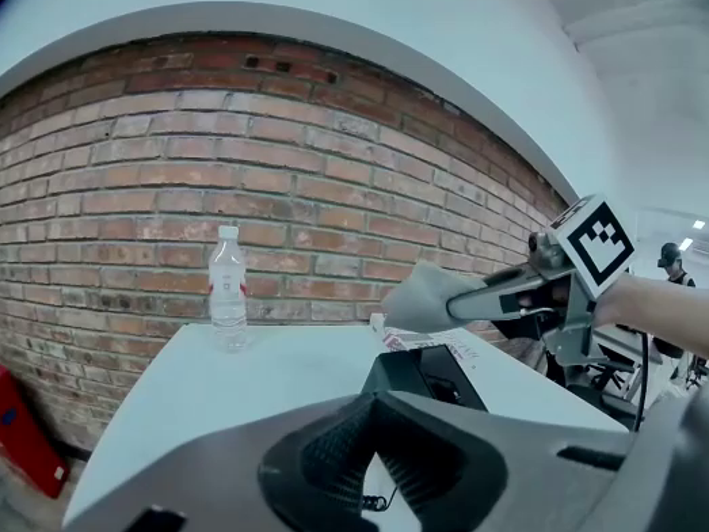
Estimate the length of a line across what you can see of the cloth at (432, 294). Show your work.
Real size ≈ 8.2 cm
Edges: (420, 332), (442, 269)
Size in pixels = √((442 − 420)² + (332 − 269)²) = 67 px
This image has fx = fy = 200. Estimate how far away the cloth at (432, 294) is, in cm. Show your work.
Depth = focal length × real size / size in pixels = 200 × 8.2 / 67 = 24.5 cm
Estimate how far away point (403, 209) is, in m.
0.529
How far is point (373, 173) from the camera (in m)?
0.470
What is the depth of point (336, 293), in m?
0.523
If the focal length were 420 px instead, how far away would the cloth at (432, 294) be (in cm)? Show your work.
Depth = focal length × real size / size in pixels = 420 × 8.2 / 67 = 51.4 cm
